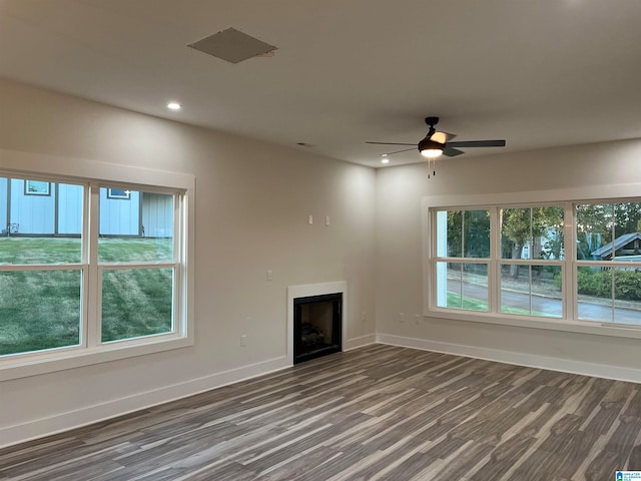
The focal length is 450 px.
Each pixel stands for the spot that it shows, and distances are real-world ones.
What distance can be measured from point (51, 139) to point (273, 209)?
253cm

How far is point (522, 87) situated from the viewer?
11.6ft

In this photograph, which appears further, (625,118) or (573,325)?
(573,325)

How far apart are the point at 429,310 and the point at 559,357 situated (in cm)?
177

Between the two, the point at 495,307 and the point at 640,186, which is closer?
the point at 640,186

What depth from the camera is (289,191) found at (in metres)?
5.77

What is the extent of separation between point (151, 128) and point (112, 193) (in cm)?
73

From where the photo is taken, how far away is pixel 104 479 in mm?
2920

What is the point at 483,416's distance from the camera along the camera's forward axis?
4055 mm

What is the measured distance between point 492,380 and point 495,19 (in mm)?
4024

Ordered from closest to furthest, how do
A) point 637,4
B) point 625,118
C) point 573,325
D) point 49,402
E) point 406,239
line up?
point 637,4 → point 49,402 → point 625,118 → point 573,325 → point 406,239

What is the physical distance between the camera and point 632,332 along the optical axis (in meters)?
5.11

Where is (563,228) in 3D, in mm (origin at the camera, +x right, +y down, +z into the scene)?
(3077, -146, 5691)

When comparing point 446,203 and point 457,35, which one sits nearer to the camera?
point 457,35

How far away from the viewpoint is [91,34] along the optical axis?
8.75ft

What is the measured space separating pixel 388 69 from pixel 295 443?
288 cm

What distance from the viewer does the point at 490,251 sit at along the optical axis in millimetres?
6238

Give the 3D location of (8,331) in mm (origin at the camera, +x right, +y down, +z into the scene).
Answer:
(-2450, 712, 3527)

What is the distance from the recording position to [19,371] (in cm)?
344

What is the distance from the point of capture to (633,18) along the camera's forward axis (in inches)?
96.3

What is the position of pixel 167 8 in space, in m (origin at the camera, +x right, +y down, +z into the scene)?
(-0.81, -1.23, 2.38)

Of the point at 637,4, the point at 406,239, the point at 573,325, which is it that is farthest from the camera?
the point at 406,239

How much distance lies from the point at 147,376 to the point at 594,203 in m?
5.43
